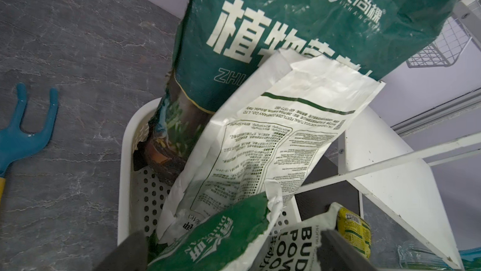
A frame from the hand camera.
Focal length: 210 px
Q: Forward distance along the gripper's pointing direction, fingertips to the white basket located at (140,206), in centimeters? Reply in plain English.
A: In the gripper's forward direction, the gap from the tips to the white basket located at (140,206) measures 14 cm.
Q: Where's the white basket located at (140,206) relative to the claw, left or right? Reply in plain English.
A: In this image, the white basket located at (140,206) sits on the gripper's left.
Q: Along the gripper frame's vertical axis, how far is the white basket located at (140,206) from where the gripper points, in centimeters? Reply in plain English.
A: The gripper's vertical error to the white basket located at (140,206), expressed in its own frame, is 13 cm down.
